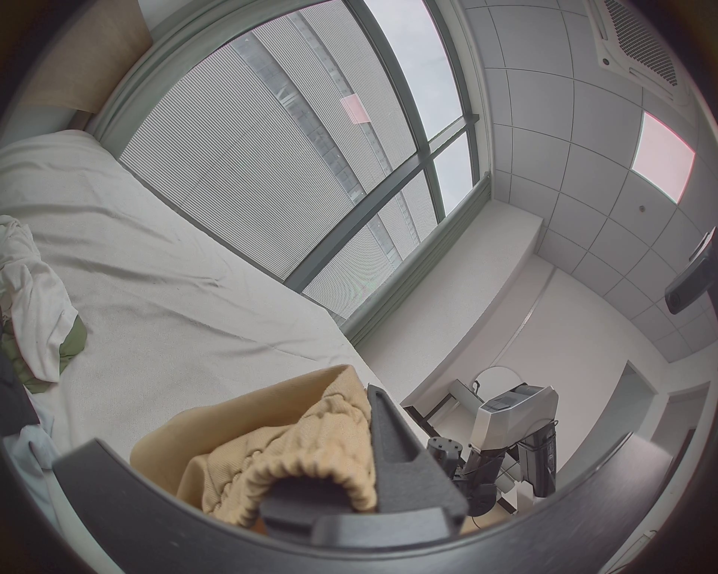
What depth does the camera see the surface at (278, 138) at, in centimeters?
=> 88.4 cm
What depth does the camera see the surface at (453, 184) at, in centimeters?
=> 181.8 cm
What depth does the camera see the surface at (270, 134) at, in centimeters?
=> 84.3 cm
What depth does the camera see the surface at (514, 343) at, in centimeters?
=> 197.5 cm
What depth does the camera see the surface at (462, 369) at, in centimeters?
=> 211.7 cm
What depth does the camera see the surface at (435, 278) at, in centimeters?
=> 207.7 cm
